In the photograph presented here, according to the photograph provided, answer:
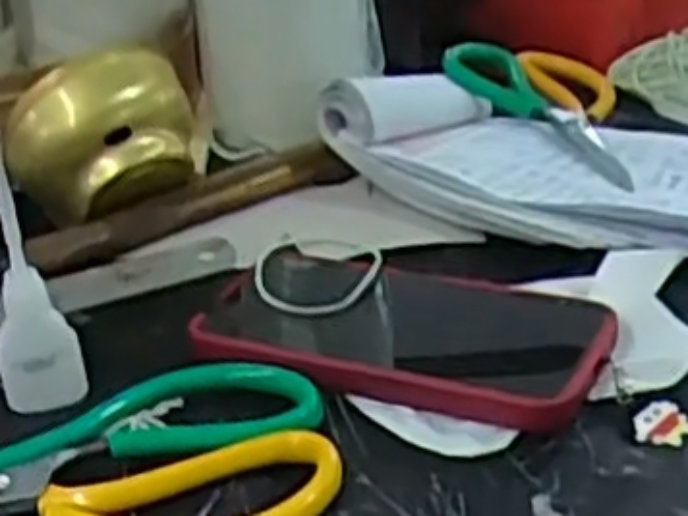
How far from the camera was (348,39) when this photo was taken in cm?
75.0

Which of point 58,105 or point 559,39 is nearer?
point 58,105

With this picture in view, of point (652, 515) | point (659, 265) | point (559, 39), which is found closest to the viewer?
point (652, 515)

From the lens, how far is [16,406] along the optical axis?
0.499 meters

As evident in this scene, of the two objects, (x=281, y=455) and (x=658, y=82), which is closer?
(x=281, y=455)

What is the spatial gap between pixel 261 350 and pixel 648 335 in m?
0.156

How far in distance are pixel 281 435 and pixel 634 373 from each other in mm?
138

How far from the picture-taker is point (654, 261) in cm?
54.4

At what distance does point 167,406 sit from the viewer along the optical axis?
19.11 inches

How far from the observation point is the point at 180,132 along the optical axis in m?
0.619

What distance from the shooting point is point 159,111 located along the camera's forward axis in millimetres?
608

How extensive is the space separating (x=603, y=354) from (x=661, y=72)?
12.94 inches

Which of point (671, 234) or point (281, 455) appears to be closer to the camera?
point (281, 455)

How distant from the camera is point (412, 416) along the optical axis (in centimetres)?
47.4

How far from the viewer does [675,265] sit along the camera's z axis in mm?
547

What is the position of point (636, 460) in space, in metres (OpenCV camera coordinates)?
(0.104, 0.072, 0.441)

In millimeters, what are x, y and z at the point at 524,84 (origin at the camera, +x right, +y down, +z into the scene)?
(105, -101, 721)

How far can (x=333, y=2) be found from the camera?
0.723 metres

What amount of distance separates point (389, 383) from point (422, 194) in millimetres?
156

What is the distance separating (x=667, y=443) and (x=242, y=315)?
19.6cm

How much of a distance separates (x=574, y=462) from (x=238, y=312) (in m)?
0.174

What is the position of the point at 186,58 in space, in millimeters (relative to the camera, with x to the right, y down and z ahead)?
(-96, -121, 752)

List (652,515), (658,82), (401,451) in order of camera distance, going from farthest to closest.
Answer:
1. (658,82)
2. (401,451)
3. (652,515)
